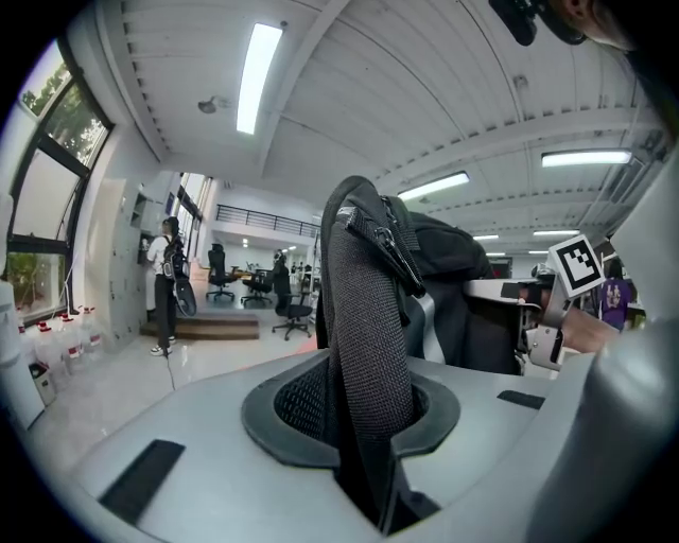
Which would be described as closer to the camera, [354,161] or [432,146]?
[432,146]

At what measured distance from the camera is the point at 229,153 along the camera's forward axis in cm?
194.4

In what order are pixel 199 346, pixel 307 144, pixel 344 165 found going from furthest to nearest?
pixel 344 165 > pixel 307 144 > pixel 199 346

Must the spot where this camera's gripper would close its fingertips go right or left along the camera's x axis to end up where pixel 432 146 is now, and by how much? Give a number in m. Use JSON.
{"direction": "right", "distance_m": 1.169}

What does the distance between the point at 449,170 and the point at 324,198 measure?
8.263 feet

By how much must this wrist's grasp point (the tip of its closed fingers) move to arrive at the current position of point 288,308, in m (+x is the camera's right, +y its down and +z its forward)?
(-0.840, 0.520, 2.229)

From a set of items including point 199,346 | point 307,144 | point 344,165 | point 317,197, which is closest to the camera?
point 199,346

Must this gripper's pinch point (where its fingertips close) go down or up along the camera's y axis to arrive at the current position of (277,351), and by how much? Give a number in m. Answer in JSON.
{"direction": "down", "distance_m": 1.032}

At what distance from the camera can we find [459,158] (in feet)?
4.948

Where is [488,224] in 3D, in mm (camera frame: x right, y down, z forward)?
(4038, -1284, 3459)

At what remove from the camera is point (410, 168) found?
2.089m

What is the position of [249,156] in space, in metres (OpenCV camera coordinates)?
(-1.528, -1.882, 2.098)

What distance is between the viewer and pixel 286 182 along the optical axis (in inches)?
113.40

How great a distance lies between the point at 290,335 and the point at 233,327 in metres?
0.901

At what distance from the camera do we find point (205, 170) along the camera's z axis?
6.630ft

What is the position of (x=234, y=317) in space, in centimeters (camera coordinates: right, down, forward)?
(-175.6, 77.1, 228.0)

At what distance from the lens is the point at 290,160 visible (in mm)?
2274

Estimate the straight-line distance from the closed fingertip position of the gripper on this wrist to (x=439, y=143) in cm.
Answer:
253.5

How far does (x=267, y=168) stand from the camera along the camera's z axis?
8.089 feet

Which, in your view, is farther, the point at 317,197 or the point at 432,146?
the point at 317,197

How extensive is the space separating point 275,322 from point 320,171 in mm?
2880

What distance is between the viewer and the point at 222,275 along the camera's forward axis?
286.8 cm

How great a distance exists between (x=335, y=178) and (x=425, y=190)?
1617 mm

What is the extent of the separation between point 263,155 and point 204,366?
2821mm

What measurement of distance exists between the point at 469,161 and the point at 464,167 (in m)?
0.151

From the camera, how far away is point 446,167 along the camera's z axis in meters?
1.913

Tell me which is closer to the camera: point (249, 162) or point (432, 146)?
point (432, 146)
